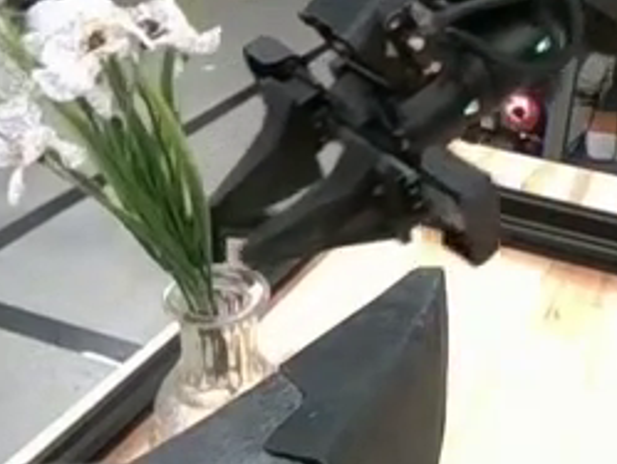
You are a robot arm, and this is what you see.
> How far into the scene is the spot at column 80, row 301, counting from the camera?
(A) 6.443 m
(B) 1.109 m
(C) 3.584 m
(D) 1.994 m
D
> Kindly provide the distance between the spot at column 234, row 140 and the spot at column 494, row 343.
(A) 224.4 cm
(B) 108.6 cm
A
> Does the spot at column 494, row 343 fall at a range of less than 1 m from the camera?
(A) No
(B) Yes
B
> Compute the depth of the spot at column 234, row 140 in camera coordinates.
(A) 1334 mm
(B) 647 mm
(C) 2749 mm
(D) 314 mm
C
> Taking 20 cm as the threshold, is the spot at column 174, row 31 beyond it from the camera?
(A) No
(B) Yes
B
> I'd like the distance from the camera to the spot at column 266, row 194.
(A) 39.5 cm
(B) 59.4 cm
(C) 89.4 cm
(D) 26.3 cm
A
